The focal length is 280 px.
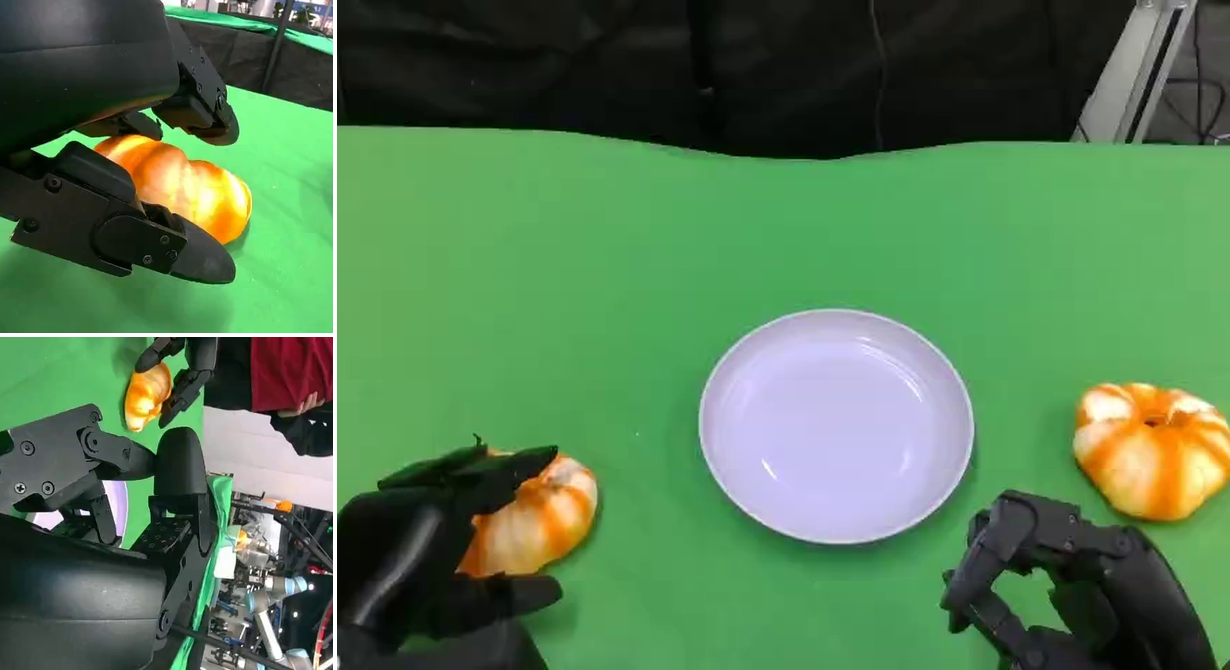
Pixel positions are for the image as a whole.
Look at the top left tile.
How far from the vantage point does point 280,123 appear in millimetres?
378

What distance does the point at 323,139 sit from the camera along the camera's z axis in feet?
1.124

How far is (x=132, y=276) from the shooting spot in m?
0.139

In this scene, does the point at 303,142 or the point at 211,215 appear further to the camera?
the point at 303,142

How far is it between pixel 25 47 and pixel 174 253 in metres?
0.070

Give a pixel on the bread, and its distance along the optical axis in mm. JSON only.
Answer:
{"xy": [188, 184], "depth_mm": 138}

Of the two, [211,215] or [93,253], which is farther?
[211,215]

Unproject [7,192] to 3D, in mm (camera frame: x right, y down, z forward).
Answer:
(-42, 7, 75)

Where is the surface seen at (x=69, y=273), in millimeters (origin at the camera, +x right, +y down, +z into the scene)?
(-48, 53, 138)

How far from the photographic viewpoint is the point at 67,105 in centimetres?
6.2

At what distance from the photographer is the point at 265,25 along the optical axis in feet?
2.837

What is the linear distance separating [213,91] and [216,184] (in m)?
0.049

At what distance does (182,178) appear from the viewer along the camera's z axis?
0.450ft

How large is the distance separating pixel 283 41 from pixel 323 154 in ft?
2.231

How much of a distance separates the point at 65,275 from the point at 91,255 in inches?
2.56

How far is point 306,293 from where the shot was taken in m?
0.137

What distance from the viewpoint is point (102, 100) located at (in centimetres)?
6.7

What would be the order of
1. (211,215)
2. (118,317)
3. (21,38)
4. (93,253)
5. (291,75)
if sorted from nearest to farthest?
1. (21,38)
2. (93,253)
3. (118,317)
4. (211,215)
5. (291,75)
